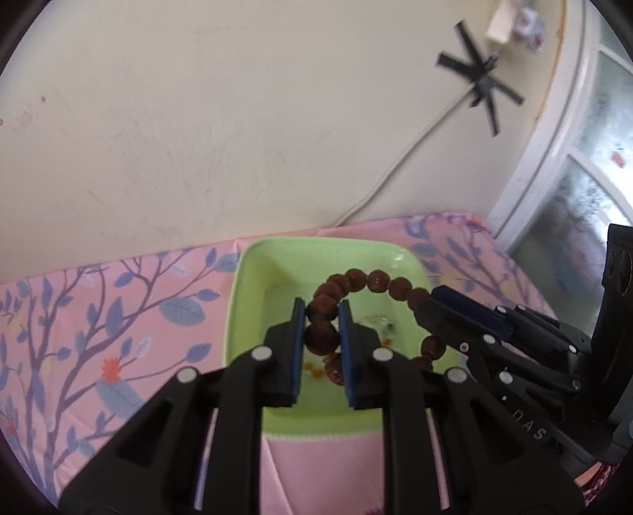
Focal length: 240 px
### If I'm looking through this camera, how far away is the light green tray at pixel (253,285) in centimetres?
22.0 centimetres

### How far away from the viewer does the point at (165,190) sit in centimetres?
19.3 centimetres

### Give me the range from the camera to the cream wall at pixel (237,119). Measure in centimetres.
17.4 centimetres

